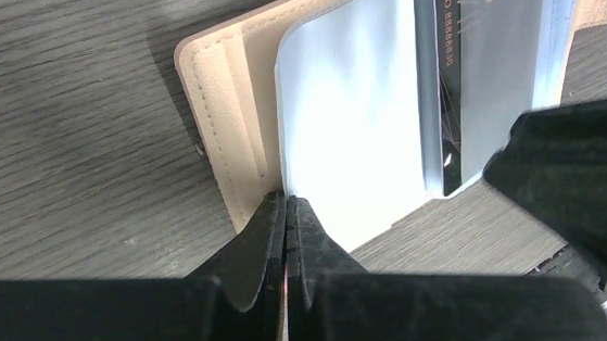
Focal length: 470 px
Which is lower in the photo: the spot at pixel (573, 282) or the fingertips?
the spot at pixel (573, 282)
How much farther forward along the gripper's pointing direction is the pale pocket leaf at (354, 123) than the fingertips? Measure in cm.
2.1 centimeters
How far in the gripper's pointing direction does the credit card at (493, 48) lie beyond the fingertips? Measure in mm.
48 millimeters
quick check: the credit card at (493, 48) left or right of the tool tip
right
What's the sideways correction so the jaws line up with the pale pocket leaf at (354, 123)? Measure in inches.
right 0.9 inches
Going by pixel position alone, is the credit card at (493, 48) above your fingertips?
yes
